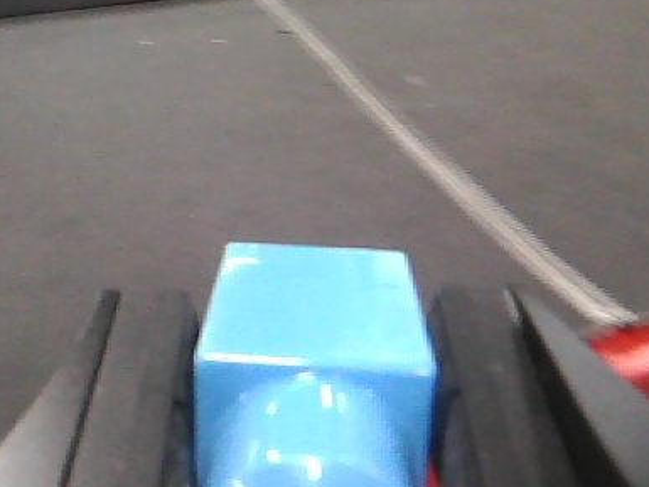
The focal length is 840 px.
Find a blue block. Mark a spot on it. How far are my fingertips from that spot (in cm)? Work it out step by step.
Where the fingertips would meet: pixel (309, 331), depth ≈ 12.0 cm
Blue block: pixel (314, 351), depth ≈ 10.3 cm
Forward = object depth − fingertip depth = 10.3 − 12.0 = -1.7 cm
Right of the fingertips ≈ 0.1 cm
Down from the fingertips ≈ -0.2 cm
Straight-line distance = √(forward² + right² + down²) = √((-1.7)² + 0.1² + (-0.2)²) = 1.7 cm
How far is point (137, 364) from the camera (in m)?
0.104
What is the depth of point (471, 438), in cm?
11.2
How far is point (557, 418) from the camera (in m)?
0.092
